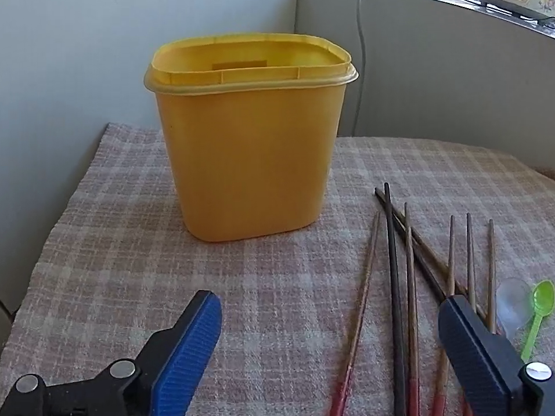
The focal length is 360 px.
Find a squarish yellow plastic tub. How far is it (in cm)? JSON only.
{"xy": [249, 107], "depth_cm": 20.5}
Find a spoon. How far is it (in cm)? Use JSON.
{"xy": [543, 295], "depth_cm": 25.7}
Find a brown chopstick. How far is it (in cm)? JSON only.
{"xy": [339, 400], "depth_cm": 18.2}
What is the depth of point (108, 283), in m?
0.228
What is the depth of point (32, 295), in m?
0.201
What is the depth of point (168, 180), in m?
0.332
